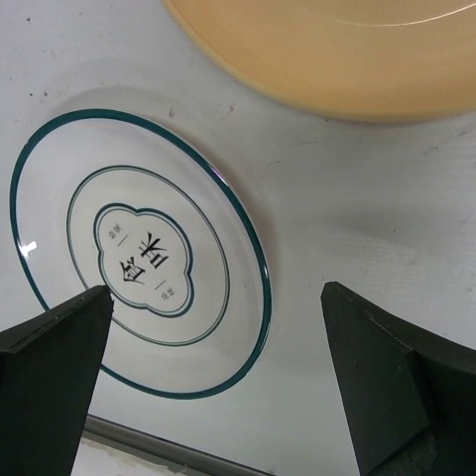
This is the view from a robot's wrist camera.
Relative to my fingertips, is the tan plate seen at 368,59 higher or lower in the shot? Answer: Higher.
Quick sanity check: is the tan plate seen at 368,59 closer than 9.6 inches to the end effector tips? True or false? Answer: True.
